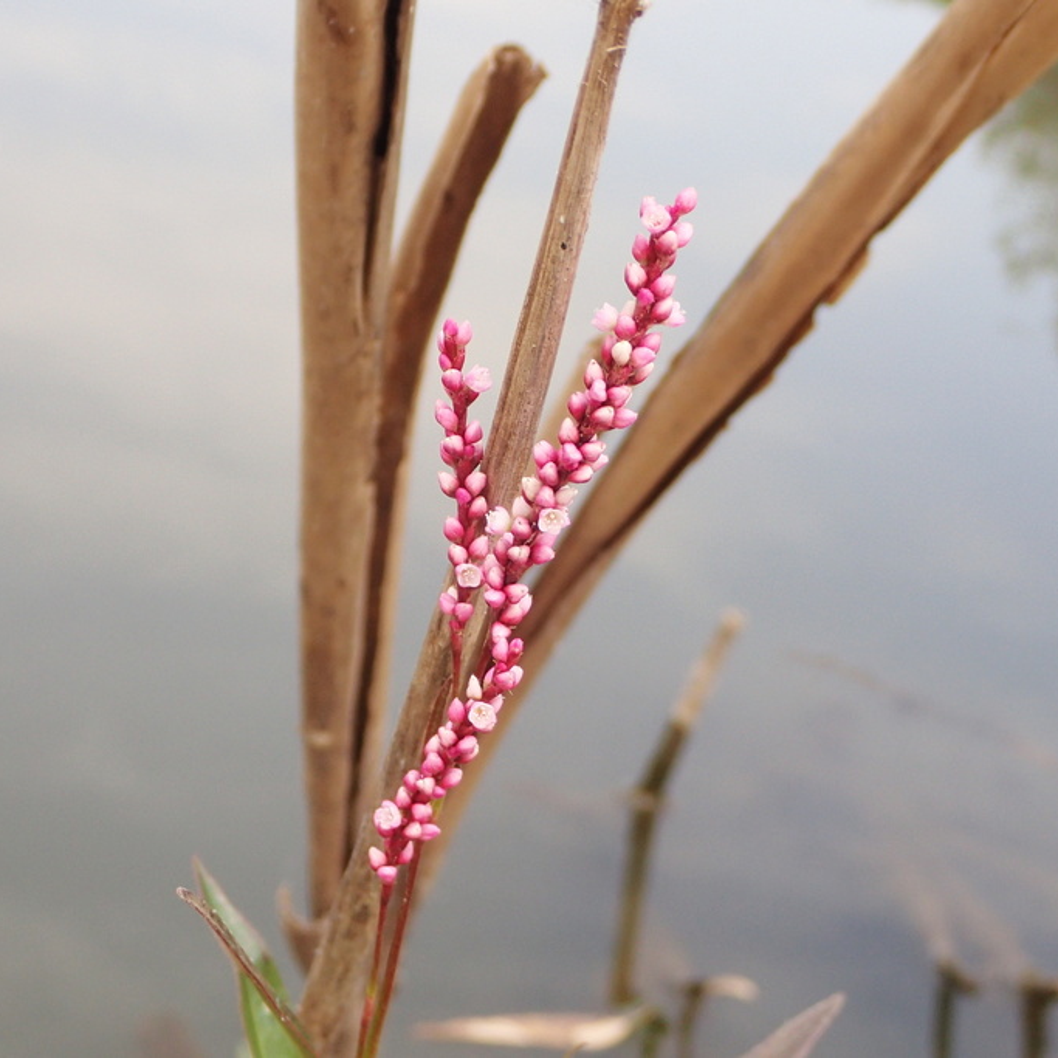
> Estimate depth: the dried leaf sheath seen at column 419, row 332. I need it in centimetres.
16.0 cm
